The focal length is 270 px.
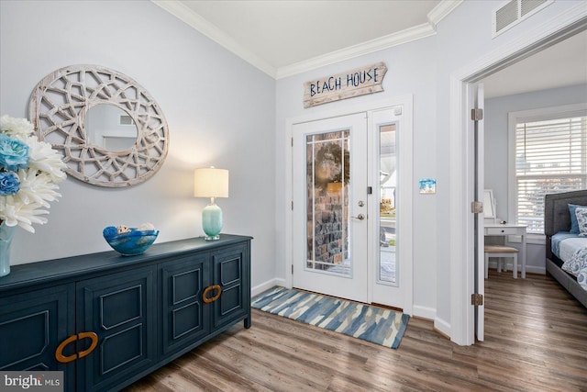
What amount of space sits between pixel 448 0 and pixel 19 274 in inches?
133

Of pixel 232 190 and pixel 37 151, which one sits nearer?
pixel 37 151

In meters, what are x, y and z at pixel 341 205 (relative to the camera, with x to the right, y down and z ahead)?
(0.55, 0.11, 3.10)

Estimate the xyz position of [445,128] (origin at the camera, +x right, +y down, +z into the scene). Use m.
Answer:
(1.29, -0.58, 2.30)

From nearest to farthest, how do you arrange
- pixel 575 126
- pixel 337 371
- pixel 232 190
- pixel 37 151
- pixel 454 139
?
pixel 37 151 → pixel 337 371 → pixel 454 139 → pixel 232 190 → pixel 575 126

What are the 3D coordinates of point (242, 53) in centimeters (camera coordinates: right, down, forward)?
(-57, -158, 299)

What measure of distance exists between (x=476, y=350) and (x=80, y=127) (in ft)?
10.6

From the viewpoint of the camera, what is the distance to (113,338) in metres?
1.52

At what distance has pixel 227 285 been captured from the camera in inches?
88.0

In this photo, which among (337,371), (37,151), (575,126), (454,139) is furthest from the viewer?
(575,126)

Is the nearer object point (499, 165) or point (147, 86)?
point (147, 86)

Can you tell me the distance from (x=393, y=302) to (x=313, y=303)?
83 cm

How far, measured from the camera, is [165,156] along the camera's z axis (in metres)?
2.23

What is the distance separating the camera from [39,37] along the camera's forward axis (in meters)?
1.60

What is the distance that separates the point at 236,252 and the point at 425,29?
272 cm

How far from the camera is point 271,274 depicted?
3484 millimetres

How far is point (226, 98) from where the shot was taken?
2.83 m

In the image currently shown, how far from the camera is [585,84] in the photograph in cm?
380

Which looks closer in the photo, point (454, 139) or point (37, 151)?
point (37, 151)

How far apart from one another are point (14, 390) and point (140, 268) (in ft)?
2.29

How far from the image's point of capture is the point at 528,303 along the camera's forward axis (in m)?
2.95

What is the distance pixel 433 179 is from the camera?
8.29 feet

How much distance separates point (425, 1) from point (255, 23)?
1.49 metres
